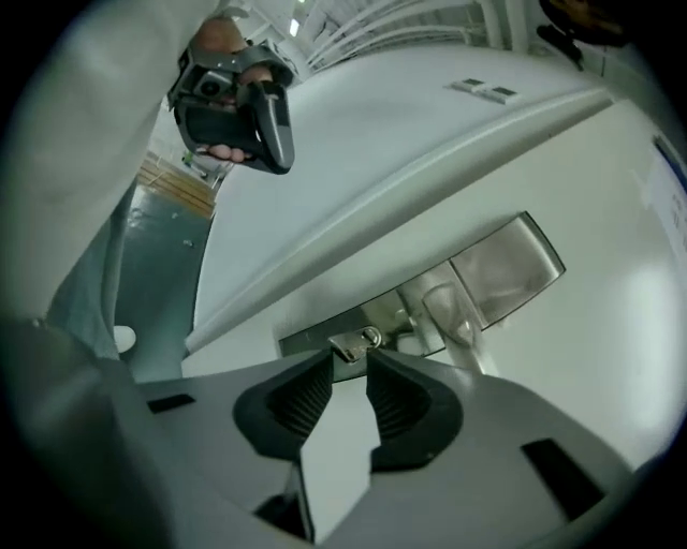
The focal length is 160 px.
Tell me which of the lock plate seen at (306,345) and pixel (315,143) is more distant from the lens. Format: JSON
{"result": "pixel (315,143)"}
distance from camera to pixel (339,299) in inches? Format: JSON
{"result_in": 8.4}
Which of these two is further from the camera: pixel (321,124), pixel (480,302)? Format: JSON
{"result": "pixel (321,124)"}
Compare the depth of pixel (345,269) and pixel (198,223); which is closer to the camera? Format: JSON
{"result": "pixel (345,269)"}
Checking: how far is pixel (428,306) from my camera right now in inches? Format: JSON
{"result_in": 6.2}
Distance from the lock plate seen at (306,345) to pixel (428,306) in inches? Format: JSON
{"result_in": 6.8}
How far is pixel (480,302) located from pixel (339,299) in inches? Format: JSON
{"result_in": 6.5}
